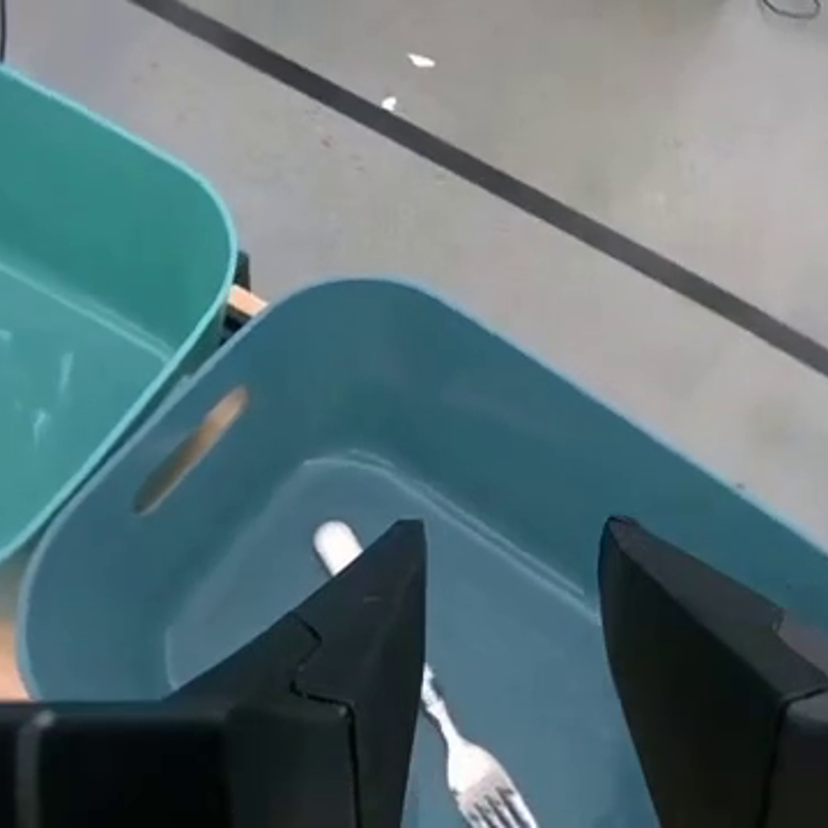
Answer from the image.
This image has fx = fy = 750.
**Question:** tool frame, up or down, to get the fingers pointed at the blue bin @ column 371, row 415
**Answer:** down

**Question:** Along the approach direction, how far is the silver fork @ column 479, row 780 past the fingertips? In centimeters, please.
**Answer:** 14.3 cm

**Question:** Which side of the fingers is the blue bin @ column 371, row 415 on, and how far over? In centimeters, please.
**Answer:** left: 4.6 cm

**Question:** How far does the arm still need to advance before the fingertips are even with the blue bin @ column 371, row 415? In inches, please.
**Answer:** 8.7 in

